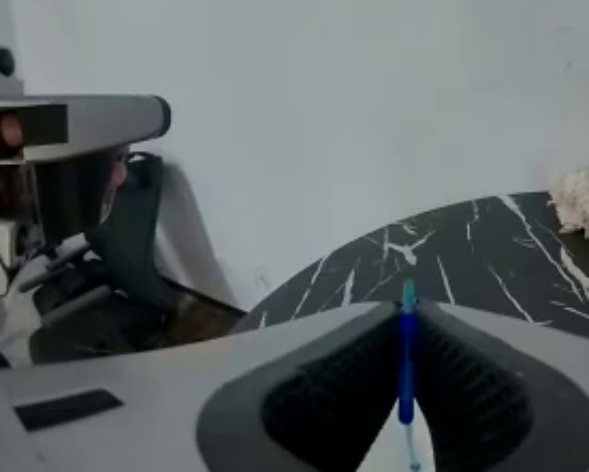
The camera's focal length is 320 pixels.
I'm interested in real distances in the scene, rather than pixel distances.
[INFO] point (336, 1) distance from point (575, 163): 569 millimetres
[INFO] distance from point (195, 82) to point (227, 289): 991 millimetres
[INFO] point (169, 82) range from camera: 1070 millimetres
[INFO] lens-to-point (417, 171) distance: 636 millimetres
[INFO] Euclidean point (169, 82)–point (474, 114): 1019 millimetres
